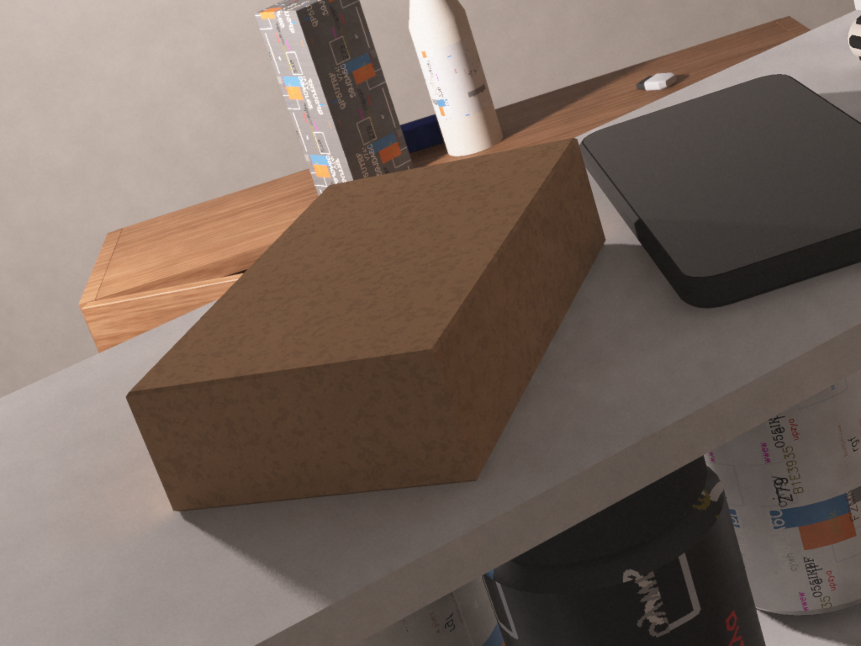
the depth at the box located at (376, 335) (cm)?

Measured from the camera, the box located at (376, 335) is 34.4 centimeters away.

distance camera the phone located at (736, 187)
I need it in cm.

The distance between the lens and the phone located at (736, 187) is 42.8 centimeters.

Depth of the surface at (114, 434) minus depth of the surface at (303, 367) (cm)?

The extra depth of the surface at (114, 434) over the surface at (303, 367) is 8.6 centimeters.

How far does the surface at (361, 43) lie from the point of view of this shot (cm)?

The surface at (361, 43) lies at roughly 157.7 centimeters from the camera.

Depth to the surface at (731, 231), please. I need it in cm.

The surface at (731, 231) appears at a camera distance of 40.1 centimeters.

